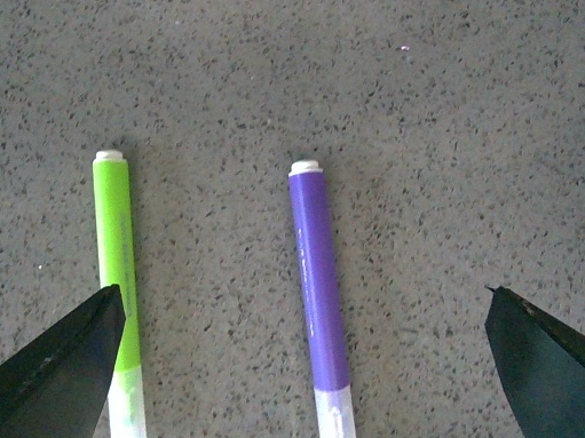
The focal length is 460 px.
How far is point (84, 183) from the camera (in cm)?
20.8
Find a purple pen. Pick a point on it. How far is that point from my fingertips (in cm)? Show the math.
Where the fingertips would meet: pixel (299, 304), depth ≈ 10.2 cm
Purple pen: pixel (337, 433), depth ≈ 18.0 cm
Forward = object depth − fingertip depth = 18.0 − 10.2 = 7.8 cm
Right of the fingertips ≈ 2.2 cm
Down from the fingertips ≈ 6.8 cm
Distance = √(forward² + right² + down²) = √(7.8² + 2.2² + 6.8²) = 10.6 cm
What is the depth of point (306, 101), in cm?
20.4
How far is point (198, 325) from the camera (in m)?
0.199
